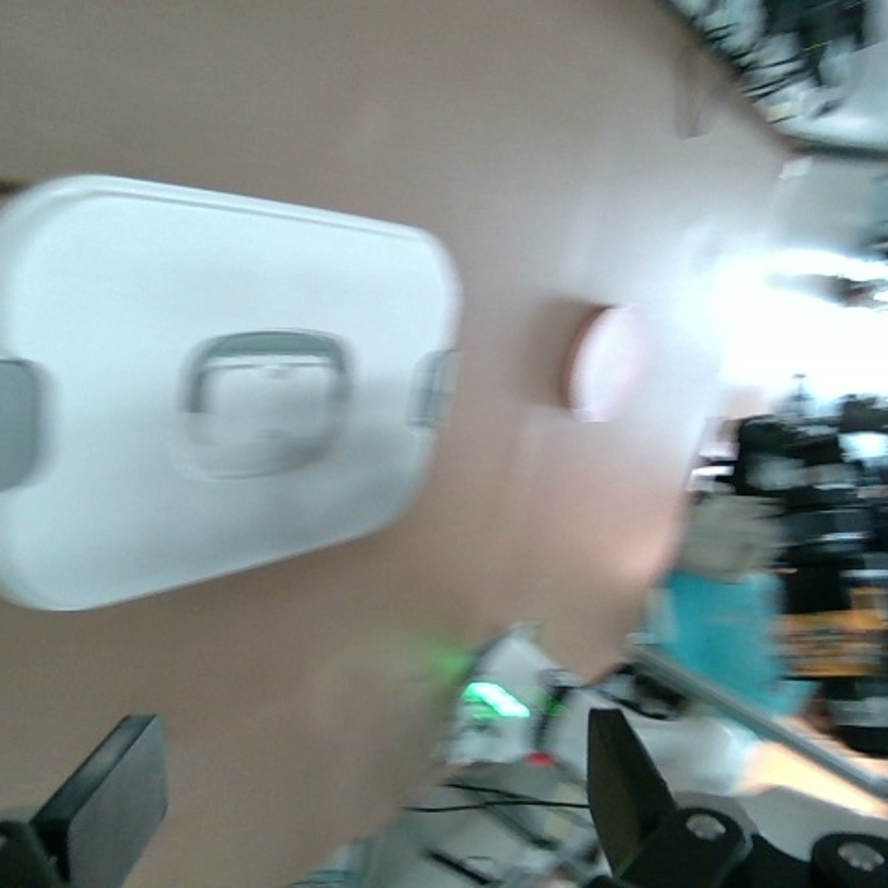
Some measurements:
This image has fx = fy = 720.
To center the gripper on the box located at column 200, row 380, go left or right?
Left
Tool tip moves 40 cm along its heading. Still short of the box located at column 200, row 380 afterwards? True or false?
False
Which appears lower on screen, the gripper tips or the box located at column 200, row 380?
The gripper tips
